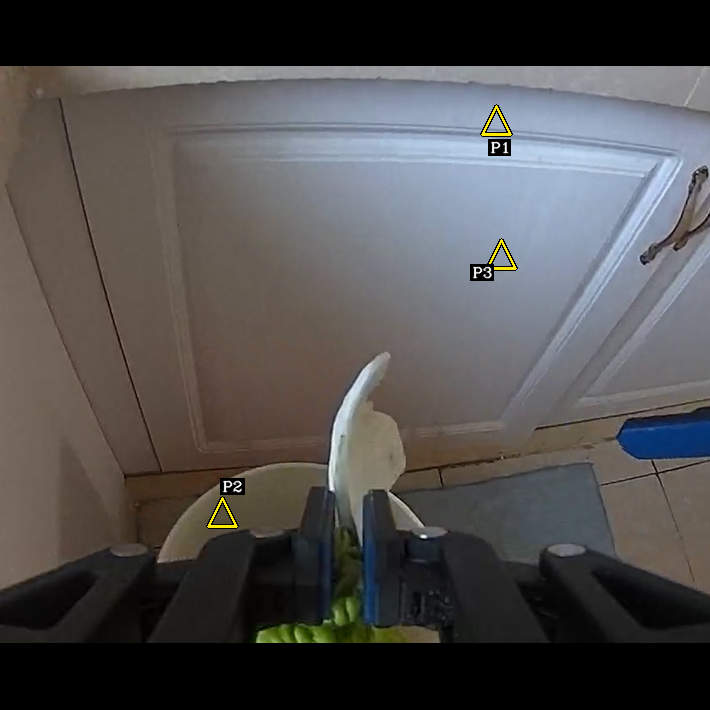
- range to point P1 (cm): 44.7
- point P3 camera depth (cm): 59.1
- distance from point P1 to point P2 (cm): 39.7
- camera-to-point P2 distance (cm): 53.7
